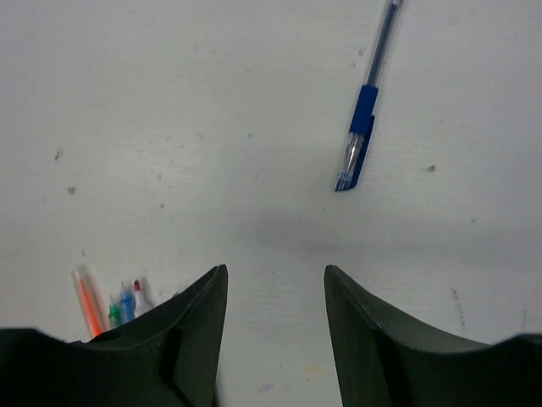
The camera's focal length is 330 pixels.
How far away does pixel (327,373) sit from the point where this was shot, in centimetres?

Approx. 22.4 cm.

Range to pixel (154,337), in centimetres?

Approx. 7.2 cm.

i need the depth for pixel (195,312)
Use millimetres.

Approx. 91 mm.

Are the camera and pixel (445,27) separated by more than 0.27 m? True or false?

False.

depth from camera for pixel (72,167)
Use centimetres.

Approx. 23.5 cm.

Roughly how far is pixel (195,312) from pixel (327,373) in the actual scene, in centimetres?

Approx. 16.6 cm.

